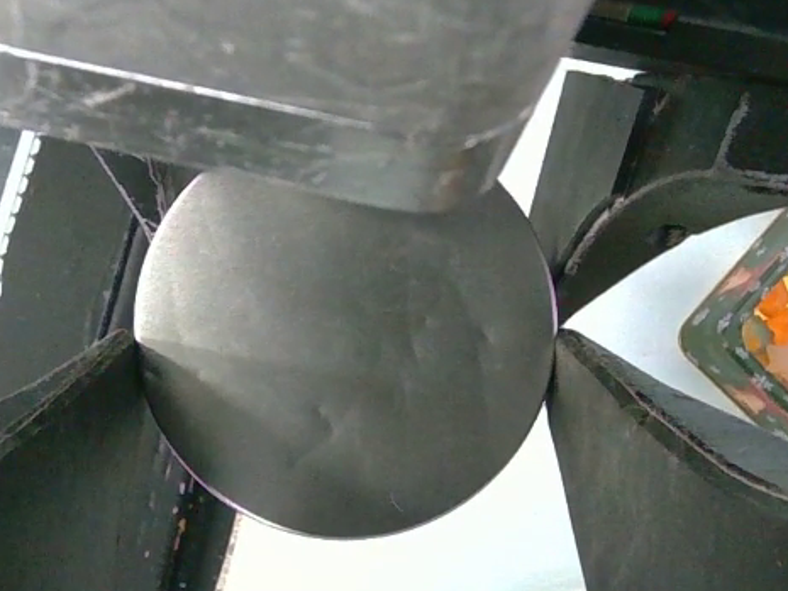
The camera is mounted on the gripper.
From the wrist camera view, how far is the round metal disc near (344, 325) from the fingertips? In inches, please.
0.4 in.
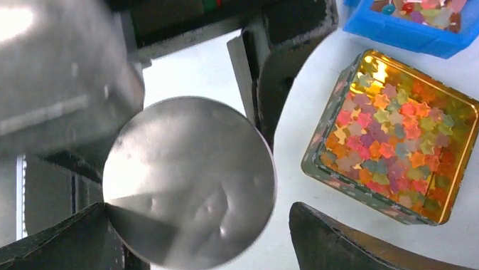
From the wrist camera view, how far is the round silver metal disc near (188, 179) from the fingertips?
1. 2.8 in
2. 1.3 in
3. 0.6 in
3
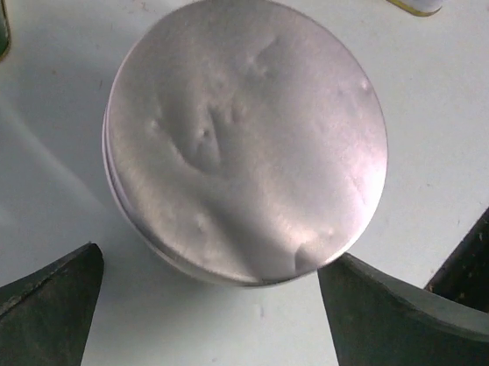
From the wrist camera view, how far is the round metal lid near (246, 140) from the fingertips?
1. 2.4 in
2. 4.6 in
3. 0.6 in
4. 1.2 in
1
